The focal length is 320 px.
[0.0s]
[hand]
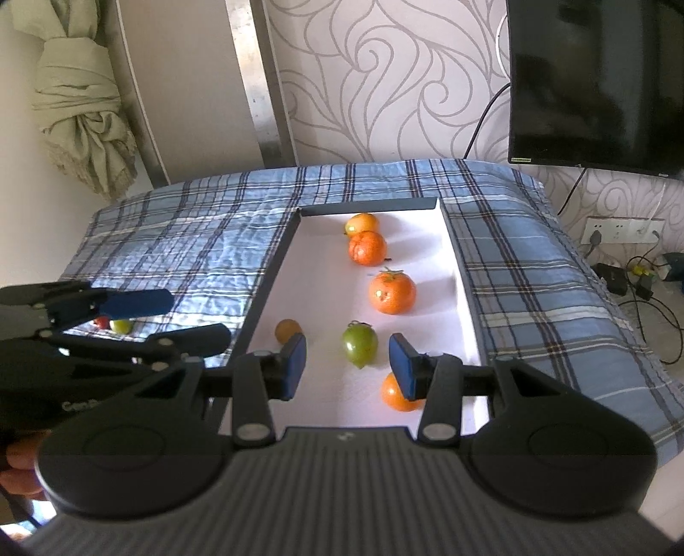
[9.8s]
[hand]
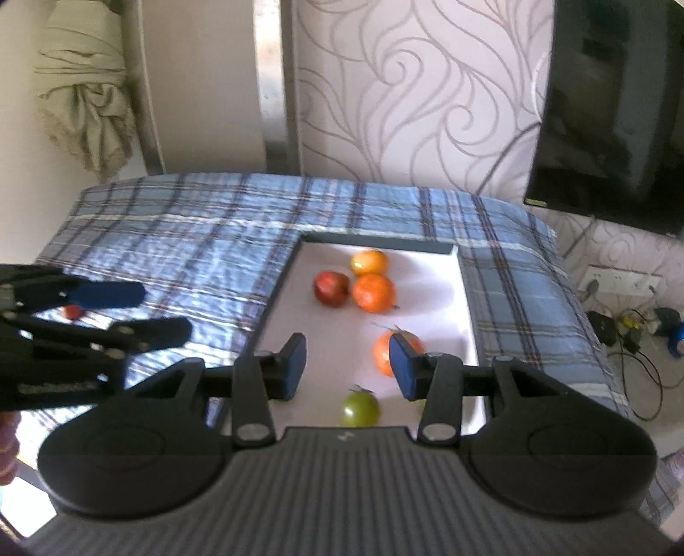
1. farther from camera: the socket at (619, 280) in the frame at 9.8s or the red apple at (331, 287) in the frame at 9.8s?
the socket
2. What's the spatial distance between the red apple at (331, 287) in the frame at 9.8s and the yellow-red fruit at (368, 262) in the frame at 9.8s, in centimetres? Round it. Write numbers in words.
five centimetres
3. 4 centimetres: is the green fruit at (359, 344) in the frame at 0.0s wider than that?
no
